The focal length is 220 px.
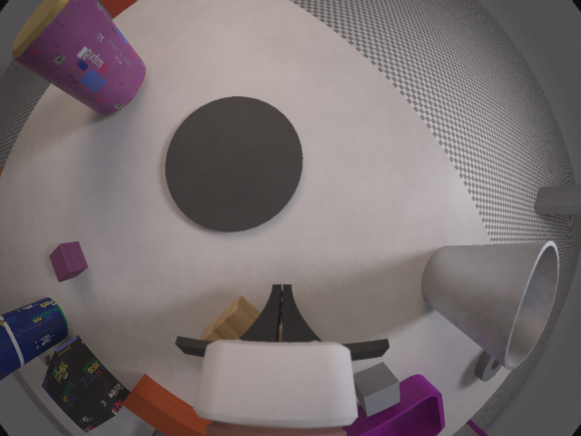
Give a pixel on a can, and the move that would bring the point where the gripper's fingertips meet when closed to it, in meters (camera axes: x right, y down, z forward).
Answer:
(103, 74), offset (-0.132, -0.151, -0.043)

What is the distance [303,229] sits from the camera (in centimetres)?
16.1

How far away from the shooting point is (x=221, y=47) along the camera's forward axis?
0.501ft

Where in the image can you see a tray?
(409, 421)

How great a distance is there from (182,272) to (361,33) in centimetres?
161.5

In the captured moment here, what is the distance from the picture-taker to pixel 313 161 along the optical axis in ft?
0.529

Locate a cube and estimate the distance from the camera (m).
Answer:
[377, 389], 0.137 m

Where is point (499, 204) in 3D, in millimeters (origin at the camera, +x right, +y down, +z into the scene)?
(1586, -100, 1144)

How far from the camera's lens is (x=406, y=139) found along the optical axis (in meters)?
0.169

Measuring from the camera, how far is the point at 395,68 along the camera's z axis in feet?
3.447

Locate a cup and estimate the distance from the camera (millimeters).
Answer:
(495, 293), 84 millimeters

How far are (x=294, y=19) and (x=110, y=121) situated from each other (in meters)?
0.204

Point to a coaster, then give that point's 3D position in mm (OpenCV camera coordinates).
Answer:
(233, 163), at (-41, -39, 152)

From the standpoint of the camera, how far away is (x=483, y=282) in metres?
0.097

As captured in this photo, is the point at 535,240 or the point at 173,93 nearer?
the point at 173,93

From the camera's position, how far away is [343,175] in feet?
0.536

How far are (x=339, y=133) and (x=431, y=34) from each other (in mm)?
2027

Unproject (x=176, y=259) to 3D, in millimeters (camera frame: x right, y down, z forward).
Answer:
(-87, 32, 152)

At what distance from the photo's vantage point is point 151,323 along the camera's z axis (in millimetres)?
149

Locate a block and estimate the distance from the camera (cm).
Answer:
(164, 410), 12.5 cm

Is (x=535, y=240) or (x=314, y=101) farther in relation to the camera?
(x=535, y=240)

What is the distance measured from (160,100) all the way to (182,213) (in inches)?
4.02
